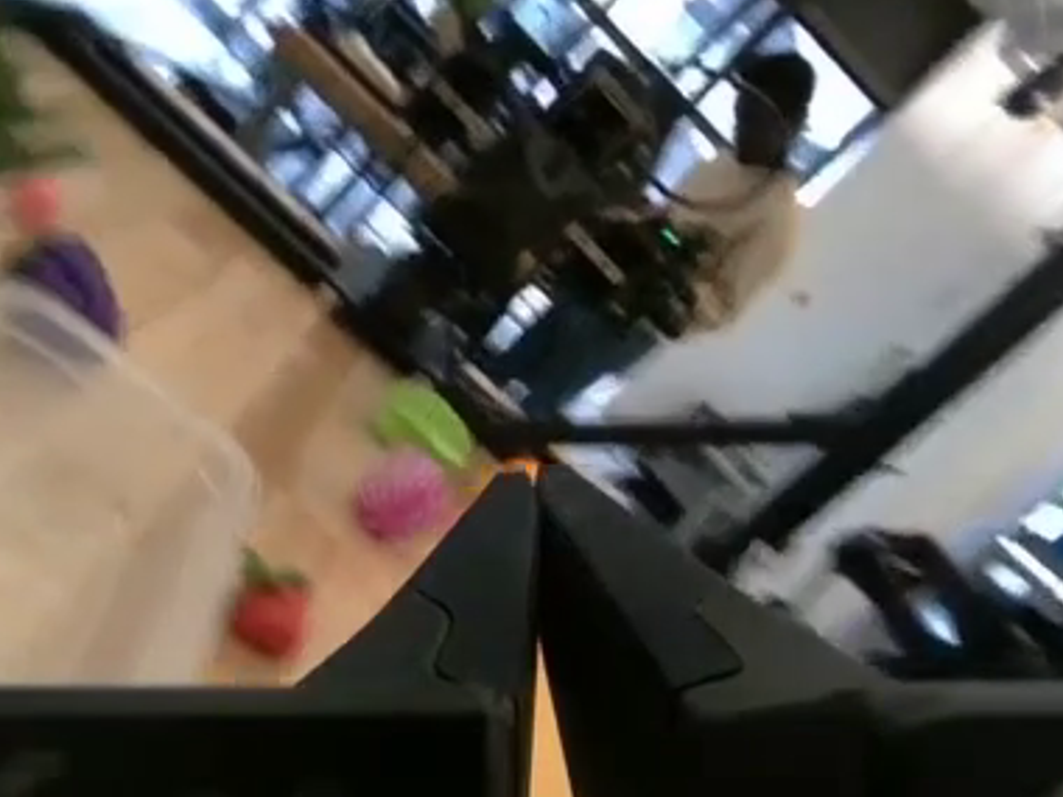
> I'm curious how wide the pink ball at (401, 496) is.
Maybe 0.05 m.
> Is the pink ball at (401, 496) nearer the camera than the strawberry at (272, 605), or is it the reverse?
The strawberry is closer to the camera.
